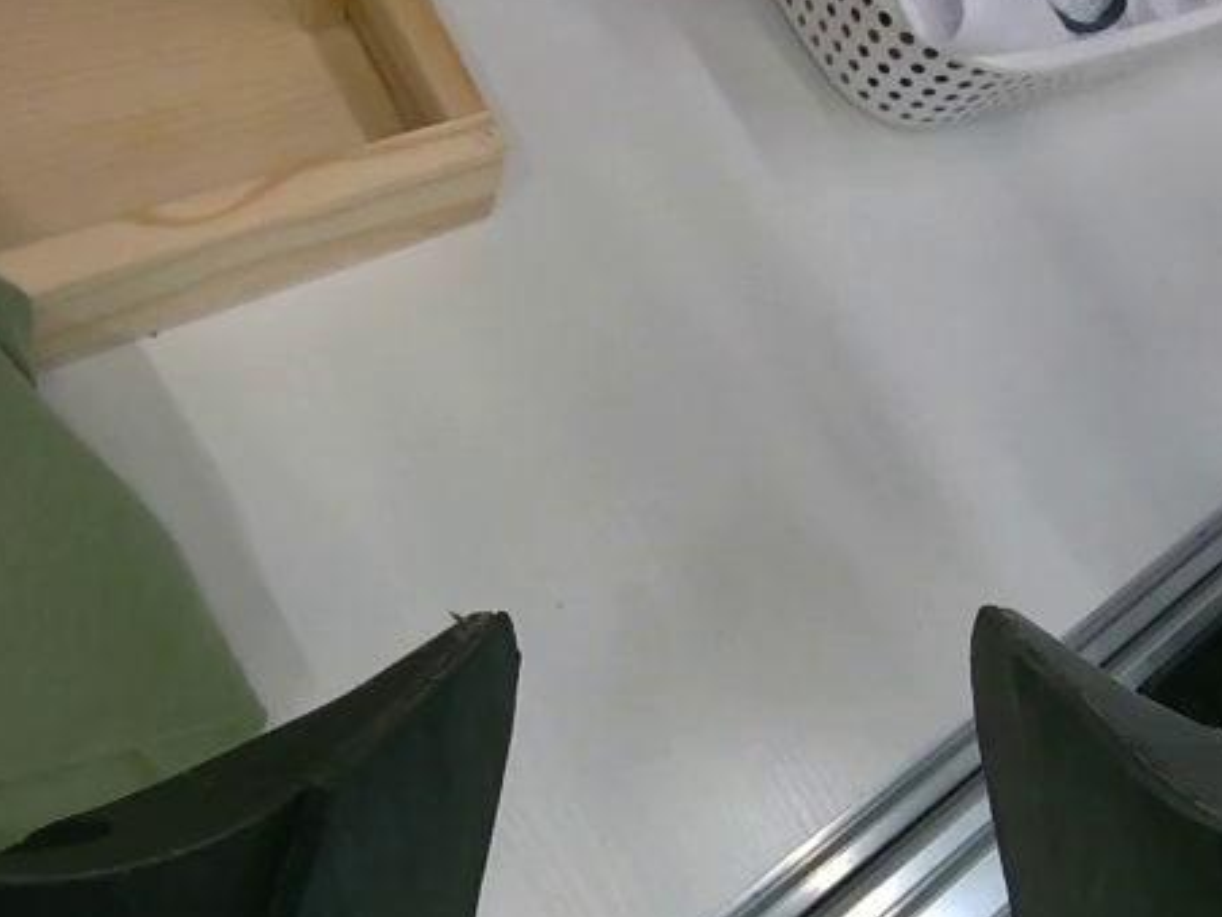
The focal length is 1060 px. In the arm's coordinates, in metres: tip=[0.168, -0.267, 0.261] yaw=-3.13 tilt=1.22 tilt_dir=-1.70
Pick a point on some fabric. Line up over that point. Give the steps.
Fabric: at (44, 661)
Spot straight below the gripper: (496, 764)
Error right in the picture ≈ -0.132 m
Error up in the picture ≈ 0.019 m
Picture right, in the arm's axes = (cos(yaw), sin(yaw)) = (cos(-3.13), sin(-3.13)) = (-1.000, -0.012)
Picture up, in the arm's axes = (-sin(yaw), cos(yaw)) = (0.012, -1.000)
Move = error right × picture right + error up × picture up = -0.132 × (-1.000, -0.012) + 0.019 × (0.012, -1.000) = (0.132, -0.017) m
Target = tip + move = (0.168, -0.267) + (0.132, -0.017) = (0.300, -0.284) m
Length of the move = √(0.132² + (-0.017)²) = 0.133 m
Lined up before moving (within 0.02 m)? 0.133 ≥ 0.02, so no
